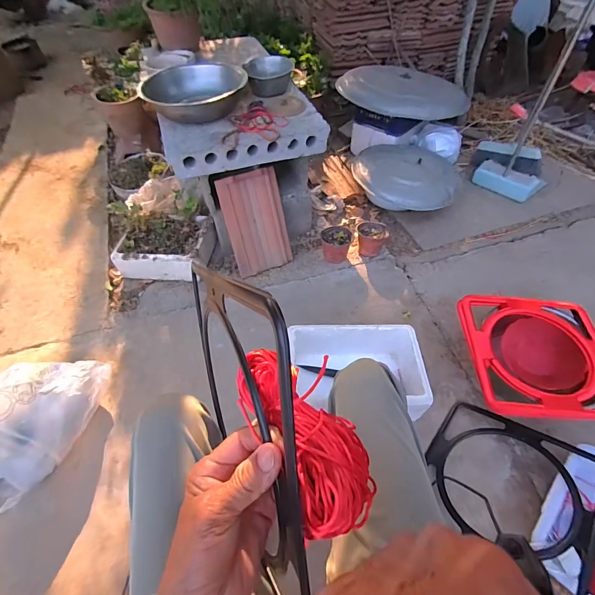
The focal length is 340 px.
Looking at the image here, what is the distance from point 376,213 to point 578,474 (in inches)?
44.07

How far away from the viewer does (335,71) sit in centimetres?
212.8

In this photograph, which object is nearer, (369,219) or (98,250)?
(98,250)

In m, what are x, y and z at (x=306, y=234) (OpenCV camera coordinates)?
(0.038, -0.259, 1.409)

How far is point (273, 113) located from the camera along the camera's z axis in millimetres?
1090

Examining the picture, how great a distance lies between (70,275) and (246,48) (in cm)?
118.5

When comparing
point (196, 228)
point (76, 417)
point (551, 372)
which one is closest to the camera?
point (76, 417)

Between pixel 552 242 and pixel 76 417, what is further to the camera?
pixel 552 242

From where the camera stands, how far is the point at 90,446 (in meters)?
0.86

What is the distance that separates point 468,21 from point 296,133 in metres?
1.59

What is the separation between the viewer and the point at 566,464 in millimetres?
769

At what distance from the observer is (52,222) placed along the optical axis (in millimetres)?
1404

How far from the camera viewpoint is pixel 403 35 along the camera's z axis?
209.9 centimetres

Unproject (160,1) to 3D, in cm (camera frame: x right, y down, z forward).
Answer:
(-53.3, -115.3, 133.1)

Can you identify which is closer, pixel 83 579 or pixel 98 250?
pixel 83 579

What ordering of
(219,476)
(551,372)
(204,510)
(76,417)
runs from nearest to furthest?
(204,510) → (219,476) → (76,417) → (551,372)

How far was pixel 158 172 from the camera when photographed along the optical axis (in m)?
1.55

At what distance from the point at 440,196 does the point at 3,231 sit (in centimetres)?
177.5

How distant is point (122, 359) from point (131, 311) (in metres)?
0.20

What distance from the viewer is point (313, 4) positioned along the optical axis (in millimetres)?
2244

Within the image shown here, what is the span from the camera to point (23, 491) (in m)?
0.76

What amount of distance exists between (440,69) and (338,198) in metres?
1.58

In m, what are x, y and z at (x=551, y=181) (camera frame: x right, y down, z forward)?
(1.267, -0.579, 1.707)
